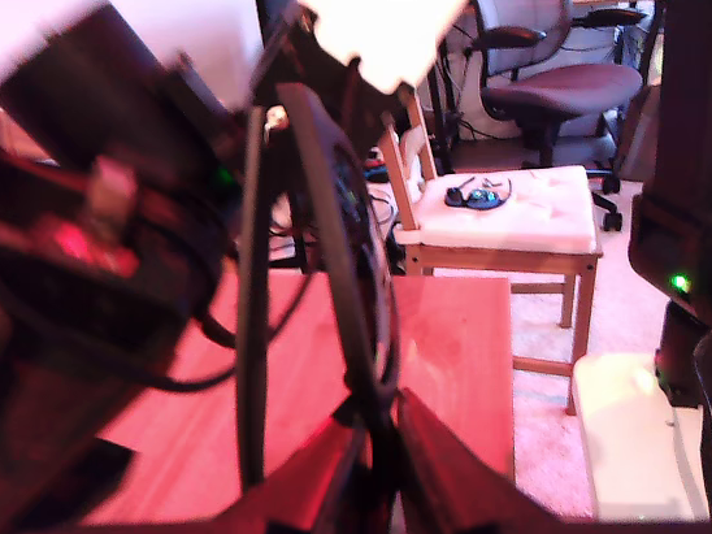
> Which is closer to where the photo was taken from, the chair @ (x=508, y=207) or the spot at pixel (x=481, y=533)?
the spot at pixel (x=481, y=533)
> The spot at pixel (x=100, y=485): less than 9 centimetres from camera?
nope
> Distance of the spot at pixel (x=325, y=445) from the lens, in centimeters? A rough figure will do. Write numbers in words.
ten centimetres
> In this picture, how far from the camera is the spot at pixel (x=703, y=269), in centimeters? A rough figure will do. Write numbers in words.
thirty-three centimetres
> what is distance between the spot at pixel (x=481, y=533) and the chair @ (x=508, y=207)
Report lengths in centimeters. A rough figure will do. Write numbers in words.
one hundred thirty-five centimetres
